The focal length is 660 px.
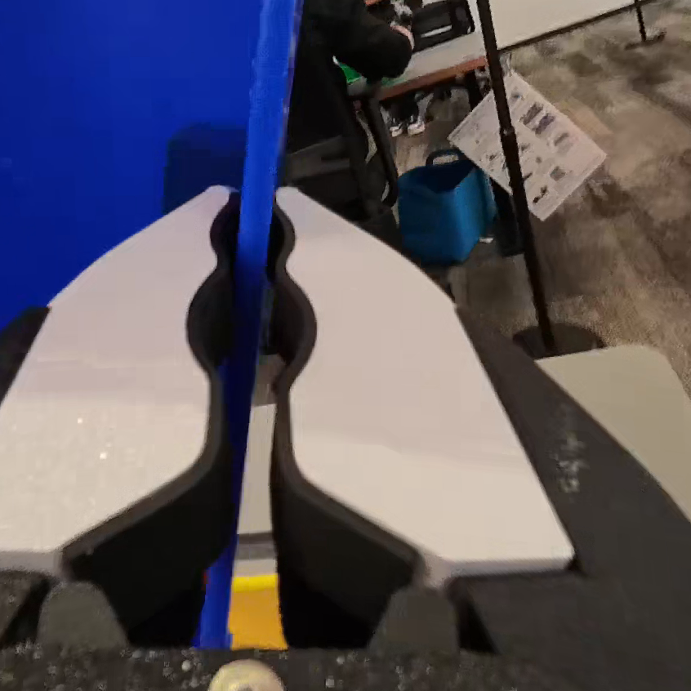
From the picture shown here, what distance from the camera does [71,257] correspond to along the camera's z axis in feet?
0.695

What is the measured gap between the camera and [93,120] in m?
0.191

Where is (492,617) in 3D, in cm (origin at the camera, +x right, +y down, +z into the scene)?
(1.2, 2.3, 6.6)

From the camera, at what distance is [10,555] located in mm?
63

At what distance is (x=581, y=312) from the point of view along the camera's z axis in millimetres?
1910

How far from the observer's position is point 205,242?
10.5 centimetres

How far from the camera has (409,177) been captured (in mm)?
2553

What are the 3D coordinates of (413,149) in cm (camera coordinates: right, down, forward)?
(40.4, -126.9, 405.9)

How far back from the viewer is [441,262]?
244.7 cm

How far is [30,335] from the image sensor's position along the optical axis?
0.084m

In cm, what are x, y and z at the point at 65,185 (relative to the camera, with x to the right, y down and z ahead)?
(-9.3, -5.4, 20.1)

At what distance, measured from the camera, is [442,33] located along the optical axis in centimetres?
410.3
